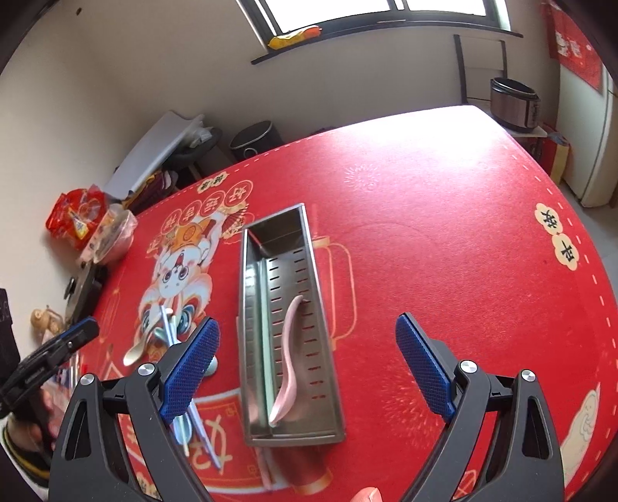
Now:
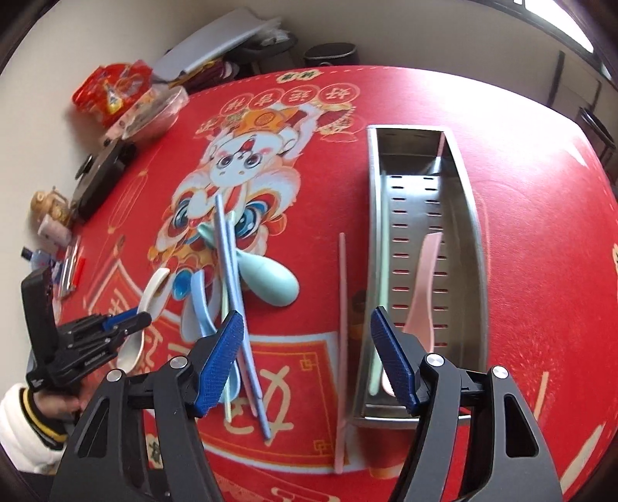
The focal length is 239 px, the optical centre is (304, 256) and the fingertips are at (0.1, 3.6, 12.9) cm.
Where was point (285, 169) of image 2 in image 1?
[202, 276]
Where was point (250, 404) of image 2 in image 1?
[203, 446]
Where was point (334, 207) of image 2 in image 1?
[233, 298]
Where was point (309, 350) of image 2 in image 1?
[230, 402]
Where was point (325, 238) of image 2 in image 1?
[229, 322]
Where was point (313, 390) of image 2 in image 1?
[238, 429]
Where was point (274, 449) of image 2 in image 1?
[225, 476]
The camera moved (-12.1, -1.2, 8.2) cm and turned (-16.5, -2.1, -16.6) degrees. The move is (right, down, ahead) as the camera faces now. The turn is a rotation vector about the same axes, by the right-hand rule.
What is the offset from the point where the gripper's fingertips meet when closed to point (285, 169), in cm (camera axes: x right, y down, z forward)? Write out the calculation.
Match in image 1: (202, 276)
Lens distortion: too large to triangulate
Depth by eye ≈ 28.9 cm
Right of the camera ≈ -2.4 cm
Down from the camera ≈ -11.0 cm
From the fingertips = (right, down, depth) - fingertips = (-2.4, -11.0, 28.9) - (0.1, 3.6, 12.9) = (-2.5, -14.6, 16.0) cm
Between the fingers? no
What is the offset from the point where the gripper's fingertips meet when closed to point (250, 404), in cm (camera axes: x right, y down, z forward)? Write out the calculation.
Match in image 1: (203, 446)
Lens distortion: too large to triangulate
Depth by eye ≈ 18.3 cm
Right of the camera ≈ -4.9 cm
Down from the camera ≈ 13.5 cm
From the fingertips = (right, down, depth) - fingertips = (-4.9, 13.5, 18.3) - (0.1, 3.6, 12.9) = (-5.0, 9.9, 5.4) cm
Between the fingers? no
